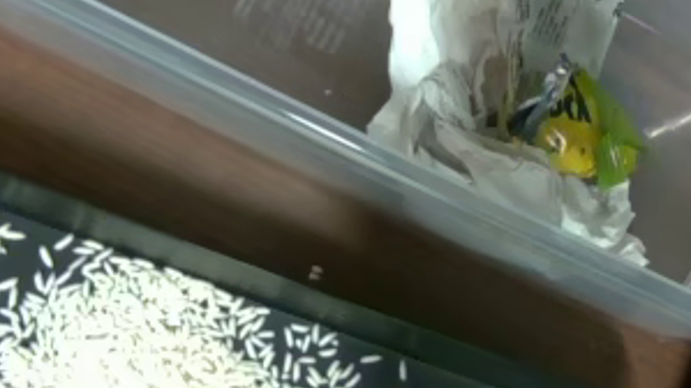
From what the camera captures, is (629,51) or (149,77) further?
(629,51)

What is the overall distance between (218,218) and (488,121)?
0.324 feet

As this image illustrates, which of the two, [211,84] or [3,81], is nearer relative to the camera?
[211,84]

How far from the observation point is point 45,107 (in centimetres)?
27.1

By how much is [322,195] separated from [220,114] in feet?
0.14

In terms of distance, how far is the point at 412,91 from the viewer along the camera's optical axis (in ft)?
0.81

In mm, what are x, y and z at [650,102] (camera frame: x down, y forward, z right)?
(-36, 283, 121)

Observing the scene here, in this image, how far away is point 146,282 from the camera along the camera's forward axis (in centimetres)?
26.0

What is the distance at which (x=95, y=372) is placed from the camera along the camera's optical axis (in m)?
0.26

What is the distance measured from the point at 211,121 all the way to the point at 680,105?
18.0cm

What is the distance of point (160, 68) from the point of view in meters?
0.18

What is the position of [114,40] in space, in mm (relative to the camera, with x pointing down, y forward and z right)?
(-34, 178, -50)

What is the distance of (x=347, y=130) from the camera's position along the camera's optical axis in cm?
17.9

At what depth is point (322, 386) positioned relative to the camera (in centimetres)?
25.7

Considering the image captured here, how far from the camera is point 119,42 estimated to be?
0.584 ft

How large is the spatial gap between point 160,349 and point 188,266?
0.091 feet

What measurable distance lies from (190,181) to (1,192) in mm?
56

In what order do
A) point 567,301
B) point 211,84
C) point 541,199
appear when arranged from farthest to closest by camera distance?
point 567,301, point 541,199, point 211,84

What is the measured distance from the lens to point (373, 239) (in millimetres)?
269

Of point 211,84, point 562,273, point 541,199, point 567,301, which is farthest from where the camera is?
point 567,301

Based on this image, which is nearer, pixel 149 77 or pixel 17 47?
pixel 149 77

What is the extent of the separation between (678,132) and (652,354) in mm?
88

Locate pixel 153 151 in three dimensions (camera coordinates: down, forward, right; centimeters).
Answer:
(-1.5, 27.1, -6.3)
